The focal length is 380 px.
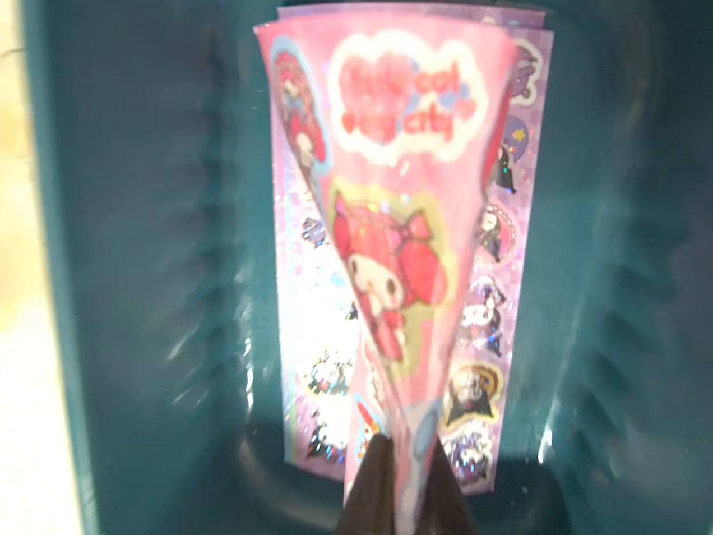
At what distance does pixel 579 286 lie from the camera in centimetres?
12.8

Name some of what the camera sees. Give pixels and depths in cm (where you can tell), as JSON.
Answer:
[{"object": "storage box", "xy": [111, 206], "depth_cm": 10.2}, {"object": "pink sheet", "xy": [401, 176]}]

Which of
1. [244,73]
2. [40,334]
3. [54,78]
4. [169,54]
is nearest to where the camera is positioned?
[54,78]

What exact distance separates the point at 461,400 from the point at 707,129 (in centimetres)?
11.4

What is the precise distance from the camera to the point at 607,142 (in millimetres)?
112

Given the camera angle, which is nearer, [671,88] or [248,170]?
[671,88]

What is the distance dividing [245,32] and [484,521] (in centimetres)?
20.2

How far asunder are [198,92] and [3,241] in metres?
0.136

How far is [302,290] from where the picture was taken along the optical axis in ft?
0.497

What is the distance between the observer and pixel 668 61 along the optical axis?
97 millimetres

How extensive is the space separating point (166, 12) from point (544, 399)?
0.564 ft

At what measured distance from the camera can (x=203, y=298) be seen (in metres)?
0.140

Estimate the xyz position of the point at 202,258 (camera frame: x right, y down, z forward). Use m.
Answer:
(-0.051, -0.003, 0.136)

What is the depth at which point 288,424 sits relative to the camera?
0.174m

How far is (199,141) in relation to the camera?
0.124 metres

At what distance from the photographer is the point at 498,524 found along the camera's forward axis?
16.3 centimetres

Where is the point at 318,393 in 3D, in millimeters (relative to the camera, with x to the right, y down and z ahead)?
(-14, 48, 164)
